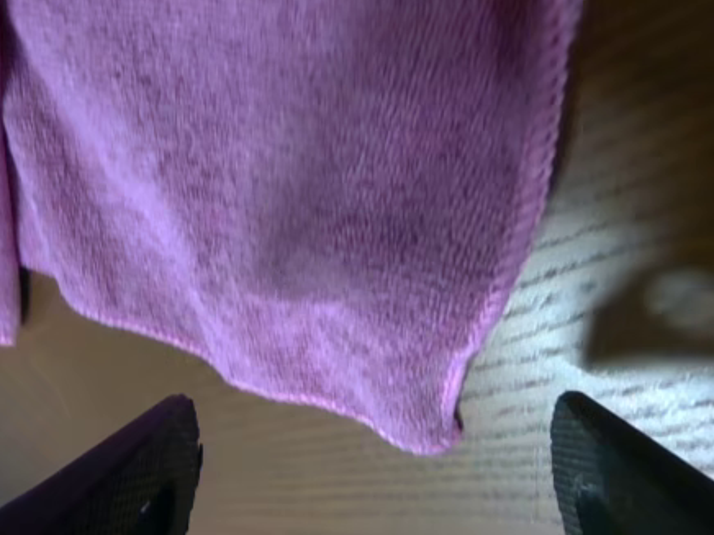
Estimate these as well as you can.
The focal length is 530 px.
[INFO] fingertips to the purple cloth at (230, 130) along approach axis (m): 0.046
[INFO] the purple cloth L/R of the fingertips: left
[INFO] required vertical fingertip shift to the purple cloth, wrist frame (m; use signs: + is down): -0.044
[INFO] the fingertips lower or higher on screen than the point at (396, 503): higher
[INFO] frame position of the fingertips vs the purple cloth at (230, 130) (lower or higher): lower
